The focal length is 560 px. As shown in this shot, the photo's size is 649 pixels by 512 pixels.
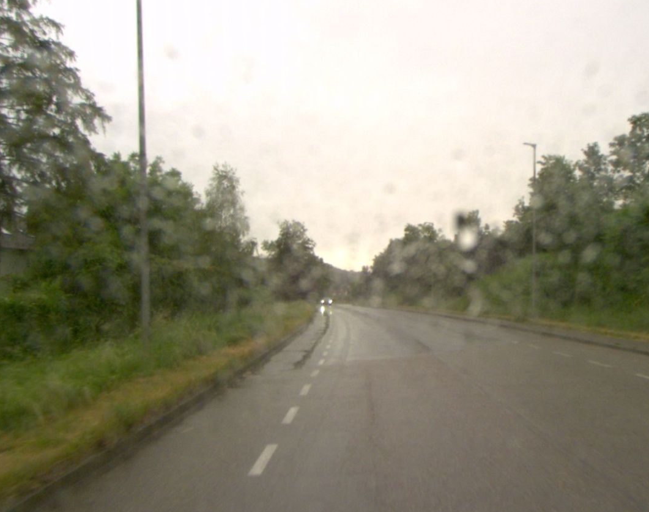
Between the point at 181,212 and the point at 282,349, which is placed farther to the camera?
the point at 181,212

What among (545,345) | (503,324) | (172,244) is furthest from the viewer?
(172,244)

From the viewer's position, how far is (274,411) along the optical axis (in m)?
8.18

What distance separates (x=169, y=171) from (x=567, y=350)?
38895mm

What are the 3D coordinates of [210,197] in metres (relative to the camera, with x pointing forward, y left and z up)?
(37.56, 7.14, 3.70)

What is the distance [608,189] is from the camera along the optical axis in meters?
29.3

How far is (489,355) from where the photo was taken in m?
13.6

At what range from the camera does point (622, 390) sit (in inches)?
323

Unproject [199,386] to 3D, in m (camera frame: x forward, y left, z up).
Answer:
(8.91, 1.93, -2.08)

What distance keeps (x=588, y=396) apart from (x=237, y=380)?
635 centimetres

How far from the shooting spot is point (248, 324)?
16.1m

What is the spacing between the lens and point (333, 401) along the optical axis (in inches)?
342

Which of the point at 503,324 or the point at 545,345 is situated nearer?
the point at 545,345

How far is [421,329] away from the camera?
78.5ft

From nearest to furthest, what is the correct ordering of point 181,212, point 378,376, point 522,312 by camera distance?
point 378,376 < point 522,312 < point 181,212

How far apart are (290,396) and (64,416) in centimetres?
355

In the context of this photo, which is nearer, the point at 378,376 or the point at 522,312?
the point at 378,376

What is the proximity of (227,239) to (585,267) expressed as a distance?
2083 cm

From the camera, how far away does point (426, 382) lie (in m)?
10.0

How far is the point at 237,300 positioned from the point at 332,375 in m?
25.5

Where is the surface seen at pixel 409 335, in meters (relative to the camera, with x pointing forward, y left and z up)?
(20.43, -3.27, -3.02)

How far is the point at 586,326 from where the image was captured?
18.8 metres

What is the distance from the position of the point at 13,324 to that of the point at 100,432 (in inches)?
284
